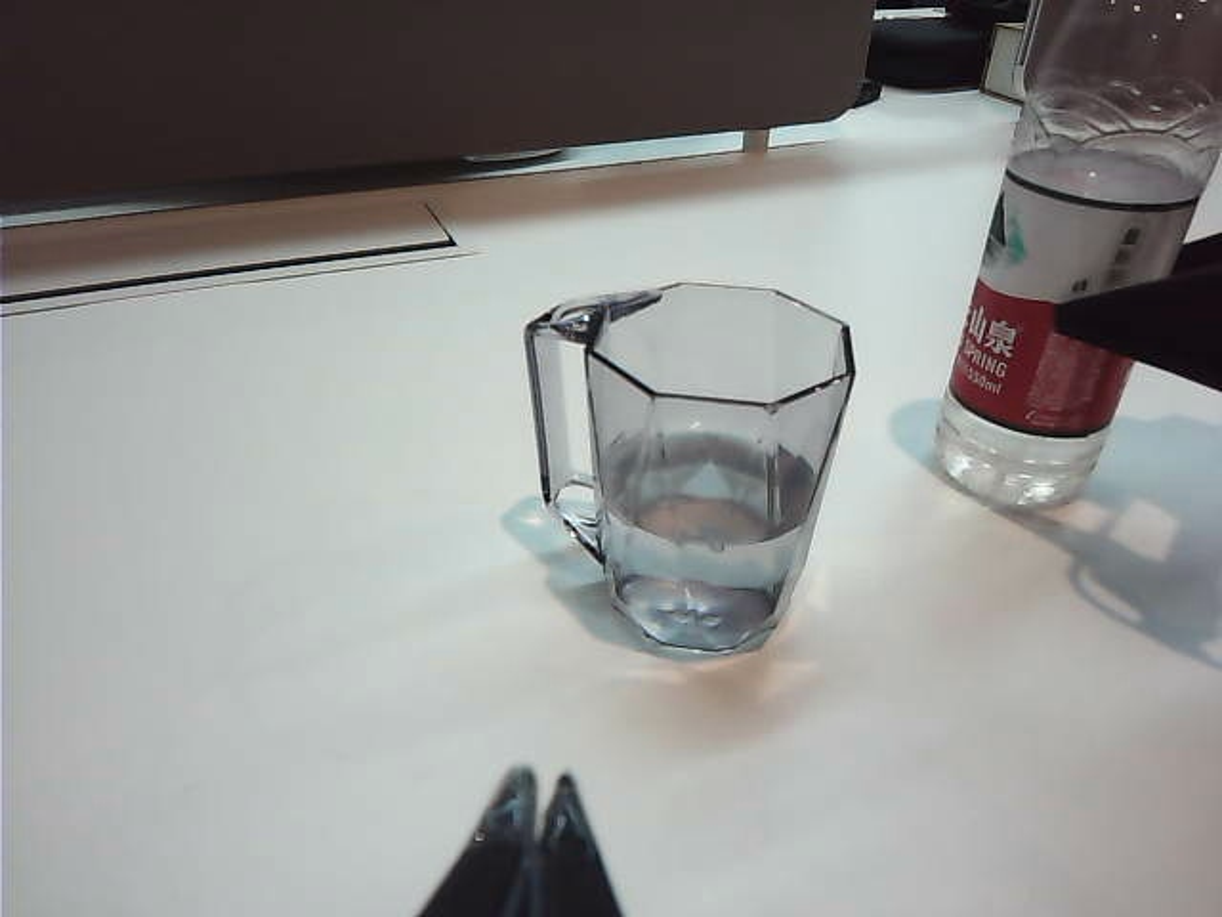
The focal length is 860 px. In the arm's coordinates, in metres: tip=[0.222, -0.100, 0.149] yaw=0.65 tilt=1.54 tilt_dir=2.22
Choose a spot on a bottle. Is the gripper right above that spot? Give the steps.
Bottle: at (1117, 134)
Going straight down, the gripper lands: below the picture
Error right in the picture ~ 0.164 m
Error up in the picture ~ 0.231 m
Picture right, in the arm's axes = (cos(yaw), sin(yaw)) = (cos(0.65), sin(0.65)) = (0.796, 0.605)
Picture up, in the arm's axes = (-sin(yaw), cos(yaw)) = (-0.605, 0.796)
Move = error right * picture right + error up * picture up = 0.164 * (0.796, 0.605) + 0.231 * (-0.605, 0.796) = (-0.009, 0.283) m
New position = tip + move = (0.222, -0.100) + (-0.009, 0.283) = (0.213, 0.183) m
Distance to move = sqrt((-0.009)**2 + 0.283**2) = 0.283 m
Lined up (within 0.02 m)? 0.283 >= 0.02, so no
